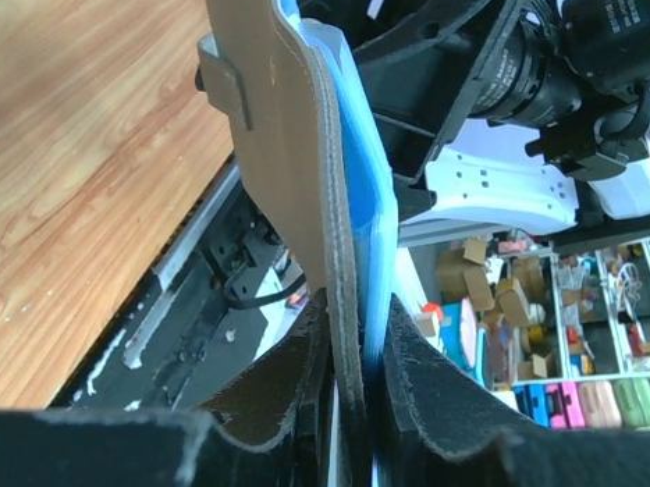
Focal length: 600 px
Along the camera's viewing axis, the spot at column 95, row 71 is 379 millimeters out.
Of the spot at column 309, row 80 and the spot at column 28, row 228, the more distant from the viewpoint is the spot at column 28, row 228.
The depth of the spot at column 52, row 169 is 337 millimeters.
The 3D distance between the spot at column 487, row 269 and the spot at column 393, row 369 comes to 4534 millimeters.
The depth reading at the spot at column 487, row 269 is 4458 millimeters.
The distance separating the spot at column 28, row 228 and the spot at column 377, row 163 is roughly 264 millimeters.
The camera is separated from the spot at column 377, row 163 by 109 millimeters.
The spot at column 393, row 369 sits 93 millimeters from the camera.
